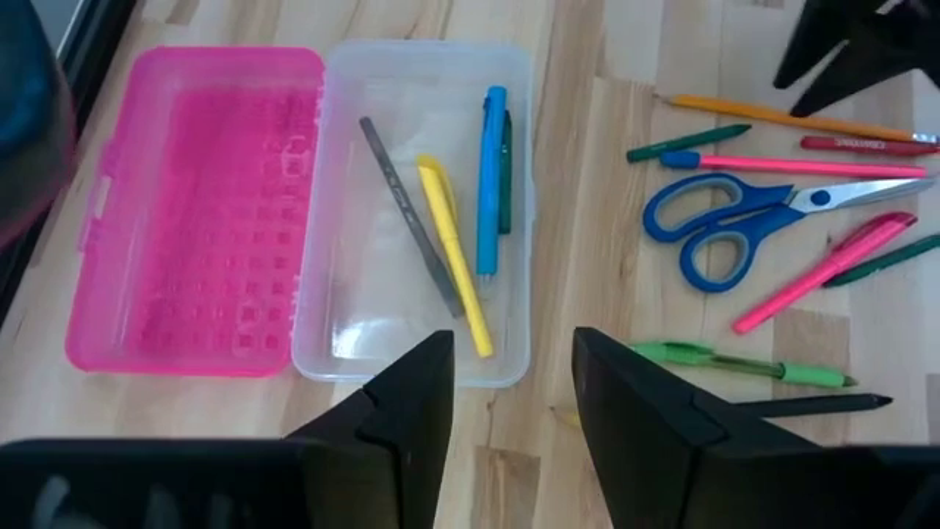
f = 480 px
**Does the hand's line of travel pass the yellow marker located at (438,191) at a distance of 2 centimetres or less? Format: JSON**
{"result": false}

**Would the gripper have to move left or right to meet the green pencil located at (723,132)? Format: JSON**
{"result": "right"}

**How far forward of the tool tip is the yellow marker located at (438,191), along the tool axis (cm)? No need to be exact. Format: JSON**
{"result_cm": 21}

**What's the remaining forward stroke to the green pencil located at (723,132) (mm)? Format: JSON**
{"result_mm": 238}

